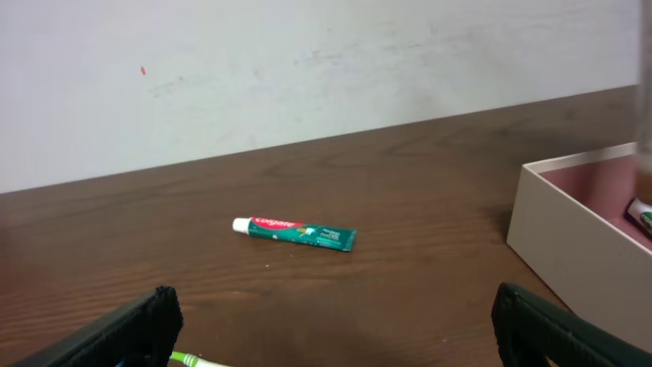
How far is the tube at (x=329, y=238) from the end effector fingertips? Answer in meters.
0.269 m

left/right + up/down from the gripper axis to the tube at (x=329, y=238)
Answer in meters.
0.001 m to the right, 0.141 m down

